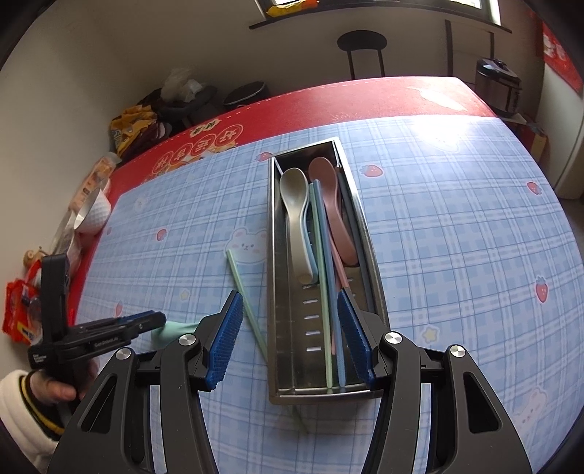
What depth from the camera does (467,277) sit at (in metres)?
0.168

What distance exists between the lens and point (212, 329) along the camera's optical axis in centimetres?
8.7

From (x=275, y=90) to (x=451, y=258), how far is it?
4.066 ft

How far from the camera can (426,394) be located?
0.438 feet

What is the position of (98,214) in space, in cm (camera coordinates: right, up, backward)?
(-51.7, 7.7, -45.3)

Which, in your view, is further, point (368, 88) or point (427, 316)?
point (368, 88)

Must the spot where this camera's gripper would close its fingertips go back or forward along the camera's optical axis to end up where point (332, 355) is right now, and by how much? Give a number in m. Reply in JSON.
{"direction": "forward", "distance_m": 0.050}

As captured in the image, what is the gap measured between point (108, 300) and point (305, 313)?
15.15 inches

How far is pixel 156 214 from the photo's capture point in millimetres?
390

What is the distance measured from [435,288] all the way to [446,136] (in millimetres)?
249

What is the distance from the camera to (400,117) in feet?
1.012

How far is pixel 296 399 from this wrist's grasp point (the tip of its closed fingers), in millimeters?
81

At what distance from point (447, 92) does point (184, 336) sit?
1.915 ft

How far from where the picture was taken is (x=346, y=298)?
107 mm

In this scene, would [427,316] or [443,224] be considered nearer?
[427,316]

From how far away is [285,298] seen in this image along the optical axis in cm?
21.1

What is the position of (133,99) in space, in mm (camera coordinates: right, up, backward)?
(-905, 837, -884)

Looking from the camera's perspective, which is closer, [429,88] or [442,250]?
[442,250]

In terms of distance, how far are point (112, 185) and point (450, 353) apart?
36.85 inches

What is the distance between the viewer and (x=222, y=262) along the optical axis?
275 mm

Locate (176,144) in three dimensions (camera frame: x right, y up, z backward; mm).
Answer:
(-315, 275, -539)

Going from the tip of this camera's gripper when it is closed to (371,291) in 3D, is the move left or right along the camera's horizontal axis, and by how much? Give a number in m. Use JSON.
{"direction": "right", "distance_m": 0.073}

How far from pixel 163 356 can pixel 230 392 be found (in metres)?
0.169

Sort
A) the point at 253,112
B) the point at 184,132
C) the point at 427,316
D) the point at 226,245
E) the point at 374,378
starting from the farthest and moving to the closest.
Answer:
the point at 184,132 → the point at 253,112 → the point at 226,245 → the point at 427,316 → the point at 374,378

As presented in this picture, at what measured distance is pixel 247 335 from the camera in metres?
0.217

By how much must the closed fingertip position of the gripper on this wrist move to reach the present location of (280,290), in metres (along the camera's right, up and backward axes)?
(-0.008, -0.007, -0.073)

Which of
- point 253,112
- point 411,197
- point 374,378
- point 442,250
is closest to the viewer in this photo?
point 374,378
